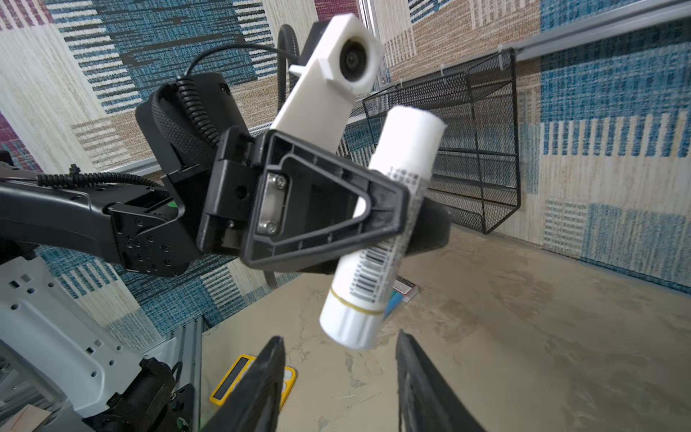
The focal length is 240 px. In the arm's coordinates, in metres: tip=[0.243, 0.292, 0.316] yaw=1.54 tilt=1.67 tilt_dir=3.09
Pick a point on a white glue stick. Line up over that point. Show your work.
White glue stick: at (370, 272)
Where the gripper would land: (339, 352)
Offset right in the image: about 0.019 m
Offset up in the image: about 0.010 m
Image right, in the arm's axes = (cos(yaw), sin(yaw)) = (cos(1.54), sin(1.54)) = (0.031, 1.000)
Image up, in the arm's axes = (-sin(yaw), cos(yaw)) = (-1.000, 0.031)
Move = offset right * image right + offset up * image up = 0.019 * (0.031, 1.000) + 0.010 * (-1.000, 0.031) = (-0.009, 0.019) m
Goal = tip + move = (0.243, 0.292) + (-0.009, 0.019) = (0.234, 0.311) m
Distance to move = sqrt((-0.009)^2 + 0.019^2) = 0.021 m
Lined up before the move (within 0.02 m)? 0.021 >= 0.02, so no
